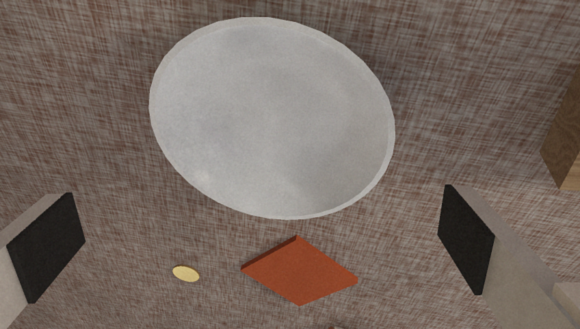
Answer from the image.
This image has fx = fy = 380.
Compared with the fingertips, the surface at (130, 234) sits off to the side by 11.6 cm to the left.
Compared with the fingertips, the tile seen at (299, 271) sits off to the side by 1.6 cm to the right.
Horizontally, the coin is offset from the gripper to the left.
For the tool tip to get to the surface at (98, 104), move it 10.0 cm to the left, 0.2 cm up and 11.6 cm forward.
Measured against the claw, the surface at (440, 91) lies right.
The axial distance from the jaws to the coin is 16.3 cm.
